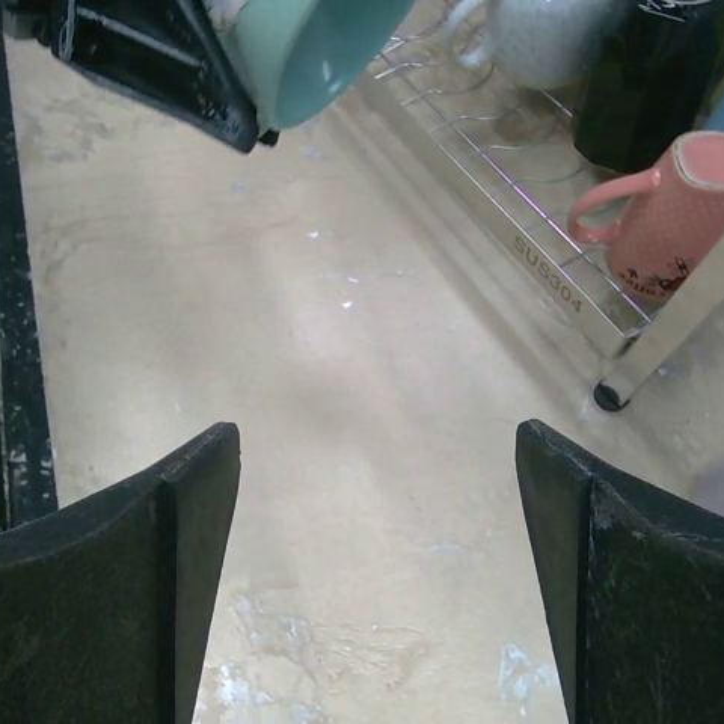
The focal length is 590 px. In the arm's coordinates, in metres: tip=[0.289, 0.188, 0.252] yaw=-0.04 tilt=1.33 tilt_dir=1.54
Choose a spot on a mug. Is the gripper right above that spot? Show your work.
Mug: at (688, 199)
Where the gripper would land: (400, 561)
Offset right in the picture ≈ 0.161 m
Offset up in the picture ≈ 0.165 m
Picture right, in the arm's axes = (cos(yaw), sin(yaw)) = (cos(-0.04), sin(-0.04)) = (0.999, -0.040)
Picture up, in the arm's axes = (-sin(yaw), cos(yaw)) = (0.040, 0.999)
Move = offset right × picture right + offset up × picture up = 0.161 × (0.999, -0.040) + 0.165 × (0.040, 0.999) = (0.167, 0.158) m
New position = tip + move = (0.289, 0.188) + (0.167, 0.158) = (0.456, 0.346) m
Length of the move = √(0.167² + 0.158²) = 0.230 m
Lined up (within 0.02 m)? 0.230 ≥ 0.02, so no
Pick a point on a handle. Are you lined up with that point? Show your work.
Handle: at (644, 181)
Where the gripper would land: (400, 561)
Offset right in the picture ≈ 0.143 m
Offset up in the picture ≈ 0.184 m
Picture right, in the arm's axes = (cos(yaw), sin(yaw)) = (cos(-0.04), sin(-0.04)) = (0.999, -0.040)
Picture up, in the arm's axes = (-sin(yaw), cos(yaw)) = (0.040, 0.999)
Move = offset right × picture right + offset up × picture up = 0.143 × (0.999, -0.040) + 0.184 × (0.040, 0.999) = (0.150, 0.178) m
New position = tip + move = (0.289, 0.188) + (0.150, 0.178) = (0.439, 0.366) m
Length of the move = √(0.150² + 0.178²) = 0.233 m
Lined up (within 0.02 m)? 0.233 ≥ 0.02, so no
